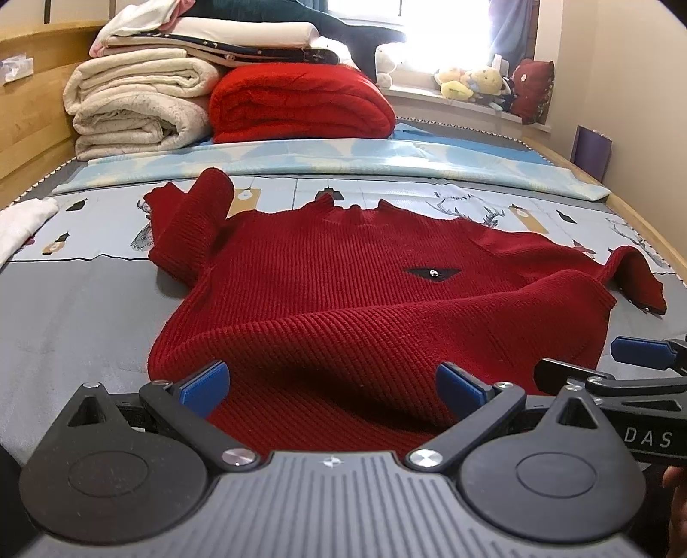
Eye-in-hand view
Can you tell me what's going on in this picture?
A black and grey gripper with blue pads faces a dark red ribbed sweater spread out on a bed, with folded bedding stacked behind it and soft toys by a bright window.
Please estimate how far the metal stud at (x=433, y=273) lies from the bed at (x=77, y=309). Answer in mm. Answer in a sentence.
I'd say 499 mm.
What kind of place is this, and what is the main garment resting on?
It looks like a bedroom, and the garment is lying on a bed with a grey cover.
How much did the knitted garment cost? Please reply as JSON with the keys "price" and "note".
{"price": null, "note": "The photo can't show what the garment cost."}
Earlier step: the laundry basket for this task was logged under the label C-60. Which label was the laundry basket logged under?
The laundry basket was logged under the label C-60.
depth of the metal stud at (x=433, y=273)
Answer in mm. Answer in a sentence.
The depth is 424 mm.
